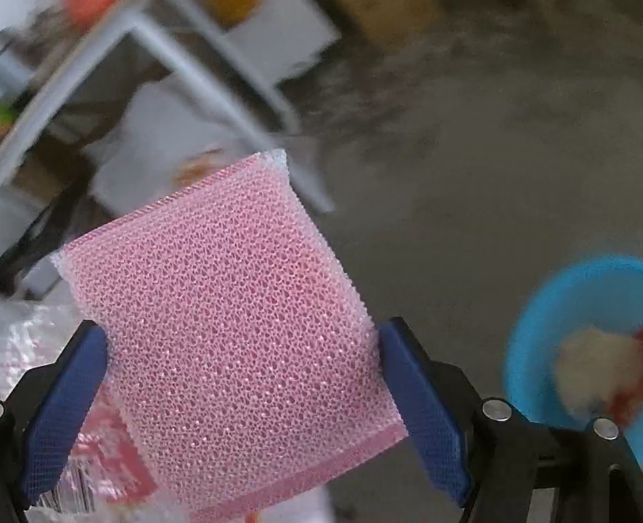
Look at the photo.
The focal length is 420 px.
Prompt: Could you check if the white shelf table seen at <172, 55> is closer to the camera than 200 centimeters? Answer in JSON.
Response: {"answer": true}

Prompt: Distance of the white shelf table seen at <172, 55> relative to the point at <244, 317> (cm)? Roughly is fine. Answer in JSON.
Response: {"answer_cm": 77}

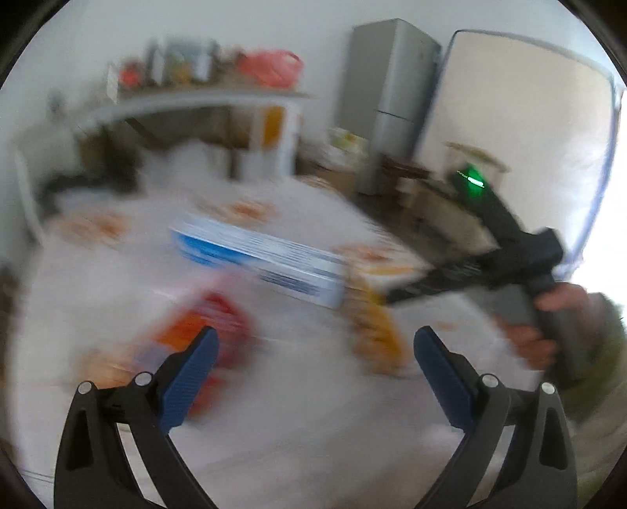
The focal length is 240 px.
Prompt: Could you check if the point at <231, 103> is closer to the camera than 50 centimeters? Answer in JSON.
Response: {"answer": false}

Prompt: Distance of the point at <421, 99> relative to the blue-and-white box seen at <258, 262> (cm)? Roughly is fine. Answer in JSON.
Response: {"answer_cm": 212}

